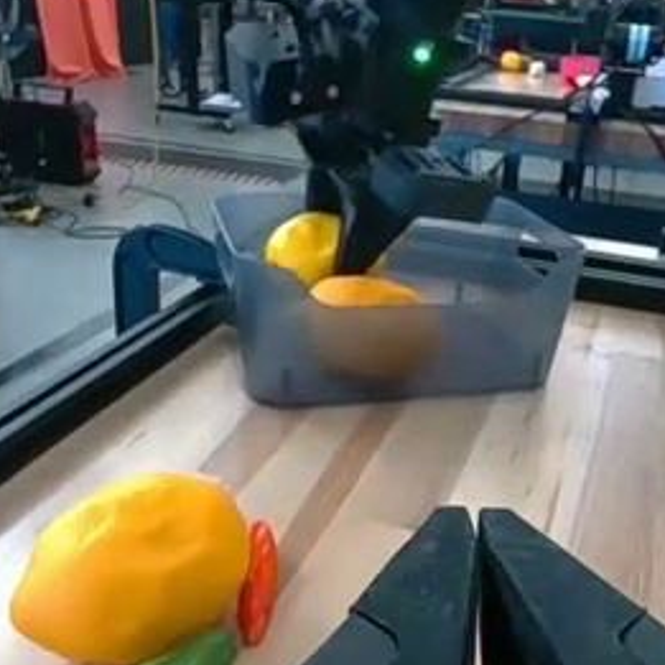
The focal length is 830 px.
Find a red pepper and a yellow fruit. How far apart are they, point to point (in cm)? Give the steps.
Red pepper: at (256, 602), depth ≈ 29.4 cm
Yellow fruit: at (136, 566), depth ≈ 25.3 cm
Gap in the image plane ≈ 3.6 cm
Depth gap = 29.4 − 25.3 = 4.1 cm
Total distance = √(gap in the image plane² + depth gap²) = √(3.6² + 4.1²) = 5.5 cm
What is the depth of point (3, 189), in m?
3.708
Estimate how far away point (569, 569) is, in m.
0.084
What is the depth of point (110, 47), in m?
5.379
